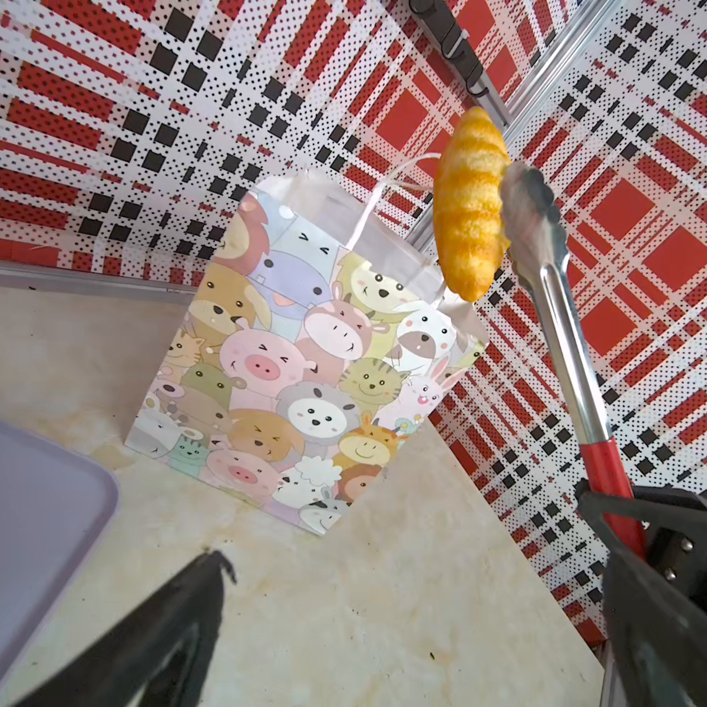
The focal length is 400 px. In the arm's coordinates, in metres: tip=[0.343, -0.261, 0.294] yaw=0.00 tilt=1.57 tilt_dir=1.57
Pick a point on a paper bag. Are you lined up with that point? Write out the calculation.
Paper bag: pixel (292, 367)
Going straight down, the gripper lands: below the image
Offset right in the image ≈ -0.034 m
Offset up in the image ≈ 0.213 m
Image right, in the arm's axes = (cos(yaw), sin(yaw)) = (cos(0.00), sin(0.00)) = (1.000, 0.000)
Image up, in the arm's axes = (-sin(yaw), cos(yaw)) = (0.000, 1.000)
Move = offset right · image right + offset up · image up = -0.034 · (1.000, 0.000) + 0.213 · (0.000, 1.000) = (-0.034, 0.213) m
Goal = tip + move = (0.343, -0.261) + (-0.034, 0.213) = (0.309, -0.048) m
Distance to move = √((-0.034)² + 0.213²) = 0.216 m
Lined up (within 0.02 m)? 0.216 ≥ 0.02, so no
